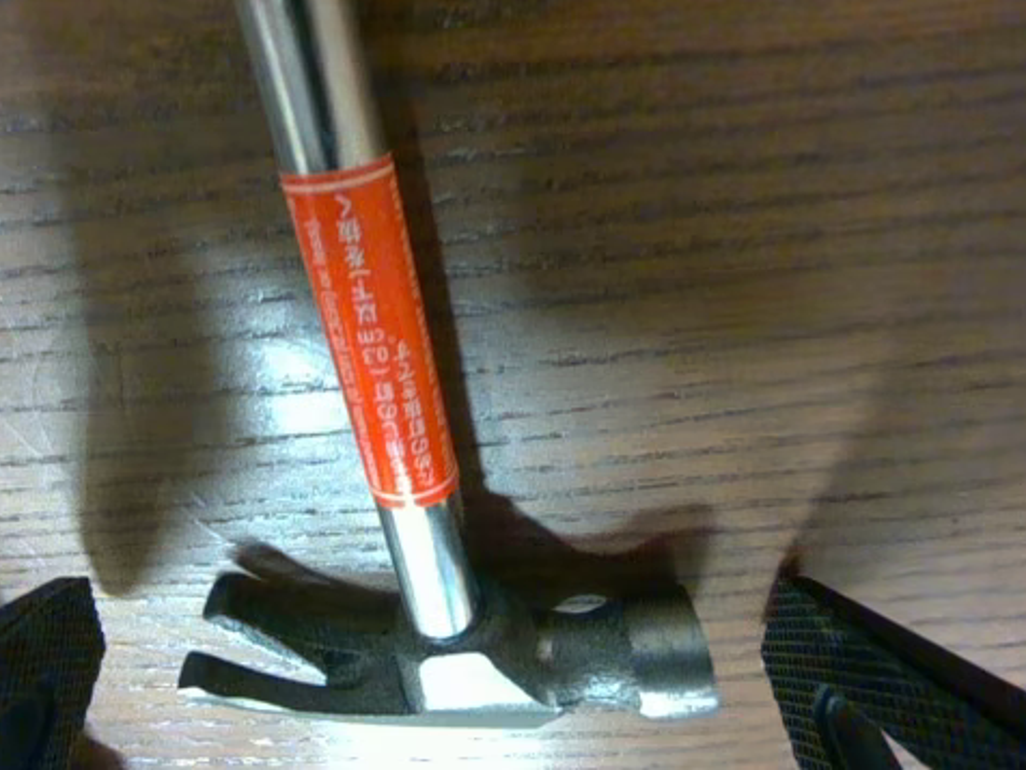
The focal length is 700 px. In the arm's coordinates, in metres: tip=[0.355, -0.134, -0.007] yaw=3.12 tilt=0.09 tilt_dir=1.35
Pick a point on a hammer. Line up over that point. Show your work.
Hammer: pixel (468, 661)
Where the gripper would land: (425, 635)
Gap right in the picture ≈ 0.006 m
Gap up in the picture ≈ 0.006 m, after correcting for the viewing angle (in raw pixels, the point is below the landing spot)
Picture right, in the arm's axes = (cos(yaw), sin(yaw)) = (cos(3.12), sin(3.12)) = (-1.000, 0.022)
Picture up, in the arm's axes = (-sin(yaw), cos(yaw)) = (-0.022, -1.000)
Move = gap right · picture right + gap up · picture up = 0.006 · (-1.000, 0.022) + 0.006 · (-0.022, -1.000) = (-0.006, -0.006) m
Goal = tip + move = (0.355, -0.134) + (-0.006, -0.006) = (0.349, -0.140) m
Distance to move = √((-0.006)² + (-0.006)²) = 0.008 m
Already lined up (within 0.02 m)? 0.008 < 0.02, so yes
